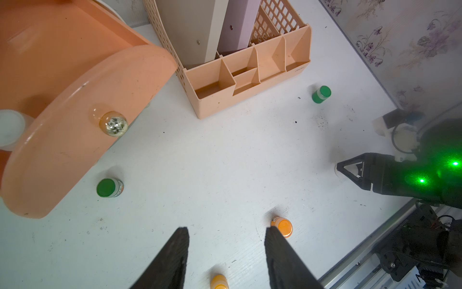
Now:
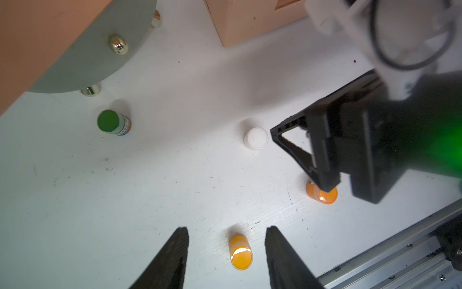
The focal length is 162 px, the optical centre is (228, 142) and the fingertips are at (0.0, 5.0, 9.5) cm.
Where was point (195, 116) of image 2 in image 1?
[177, 175]
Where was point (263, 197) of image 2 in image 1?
[236, 237]
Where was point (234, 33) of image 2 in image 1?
[206, 111]
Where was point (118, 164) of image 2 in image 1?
[112, 223]
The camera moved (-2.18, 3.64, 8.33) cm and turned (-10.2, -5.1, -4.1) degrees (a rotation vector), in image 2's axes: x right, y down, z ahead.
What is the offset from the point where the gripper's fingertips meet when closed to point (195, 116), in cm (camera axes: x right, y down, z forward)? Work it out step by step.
Match in image 1: (177, 175)
Lens distortion: small, but non-square pixels can throw off triangulation
Depth by eye: about 28.0 cm
Right of the camera: about -5.6 cm
Down from the camera: about -4.2 cm
From the fingertips = (right, down, depth) - fingertips = (-5.6, -4.2, 28.0) - (0.0, 5.0, 9.5) = (-5.6, -9.2, 18.5) cm
Between the fingers? no
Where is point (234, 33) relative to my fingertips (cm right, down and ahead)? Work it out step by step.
Match in image 1: (206, 111)
Lens distortion: small, but non-square pixels can throw off triangulation
Depth by eye: about 26.0 cm
Right of the camera: about 1.1 cm
Down from the camera: about -16.3 cm
From the fingertips = (right, down, depth) - fingertips = (1.1, -16.3, 26.0) - (0.0, 5.0, 9.5) = (1.1, -21.3, 16.5) cm
Between the fingers? no
